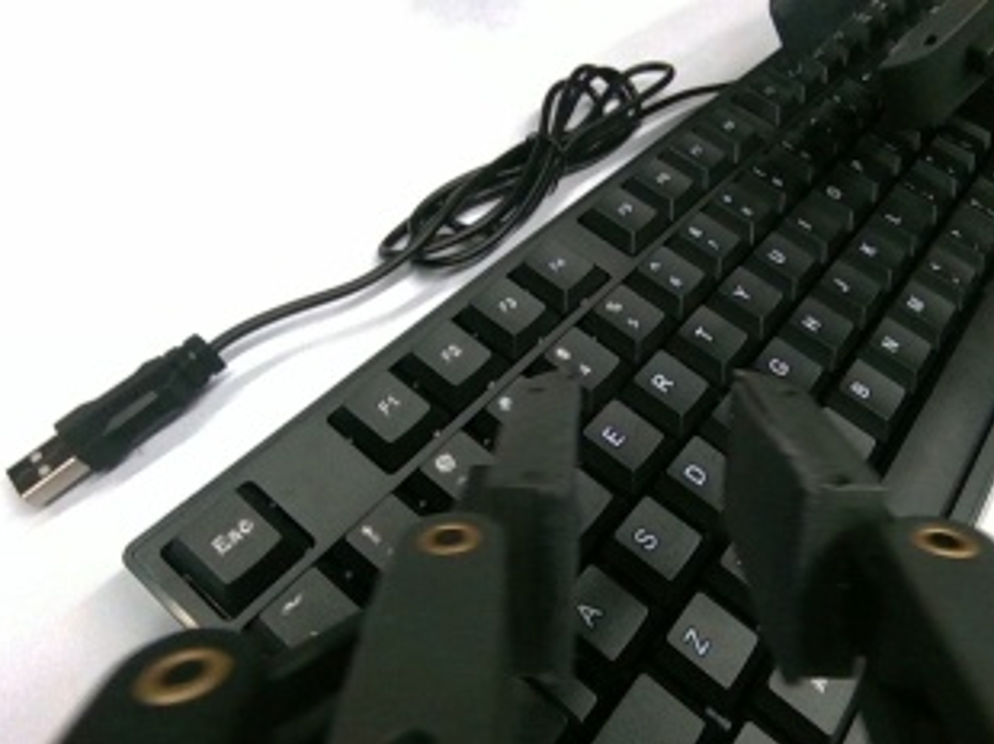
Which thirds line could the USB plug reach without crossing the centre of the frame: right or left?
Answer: left
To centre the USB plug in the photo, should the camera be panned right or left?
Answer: left
